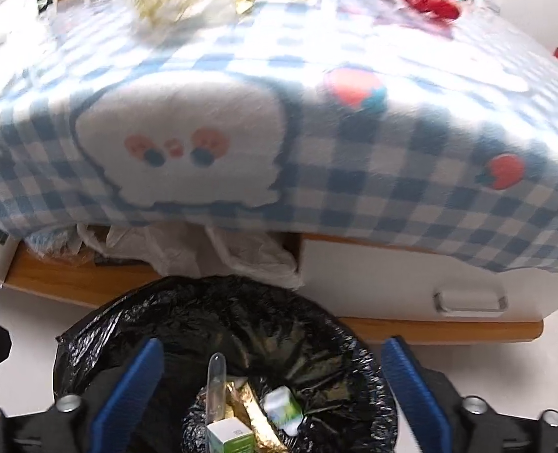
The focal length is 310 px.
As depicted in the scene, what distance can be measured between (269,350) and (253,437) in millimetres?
128

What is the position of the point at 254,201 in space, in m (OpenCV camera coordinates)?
(-0.012, -0.013, 0.155)

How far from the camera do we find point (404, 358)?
9.2 cm

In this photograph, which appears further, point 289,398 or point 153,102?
point 289,398

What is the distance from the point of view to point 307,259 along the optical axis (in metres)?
0.262

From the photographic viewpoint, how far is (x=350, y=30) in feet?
0.502

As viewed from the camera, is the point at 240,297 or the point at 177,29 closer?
the point at 177,29

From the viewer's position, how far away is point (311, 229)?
0.173 metres

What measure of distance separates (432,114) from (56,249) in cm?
46.8

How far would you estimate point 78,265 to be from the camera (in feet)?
1.262

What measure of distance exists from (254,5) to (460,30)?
190 millimetres

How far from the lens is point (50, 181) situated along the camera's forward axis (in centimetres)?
15.1

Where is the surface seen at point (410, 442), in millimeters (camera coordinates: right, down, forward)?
(225, 357, 396)

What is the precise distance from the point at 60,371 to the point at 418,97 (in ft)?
1.043

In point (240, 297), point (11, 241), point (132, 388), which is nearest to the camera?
point (132, 388)

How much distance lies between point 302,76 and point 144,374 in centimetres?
12.0

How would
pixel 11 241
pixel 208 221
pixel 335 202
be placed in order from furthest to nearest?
1. pixel 11 241
2. pixel 208 221
3. pixel 335 202

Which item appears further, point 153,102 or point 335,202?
point 335,202

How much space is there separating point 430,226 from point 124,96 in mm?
161

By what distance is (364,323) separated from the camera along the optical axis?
34.8cm

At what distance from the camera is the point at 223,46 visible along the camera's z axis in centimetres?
12.8

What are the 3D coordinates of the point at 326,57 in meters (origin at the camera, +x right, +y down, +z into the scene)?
(0.021, -0.074, 0.121)

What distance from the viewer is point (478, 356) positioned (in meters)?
0.479
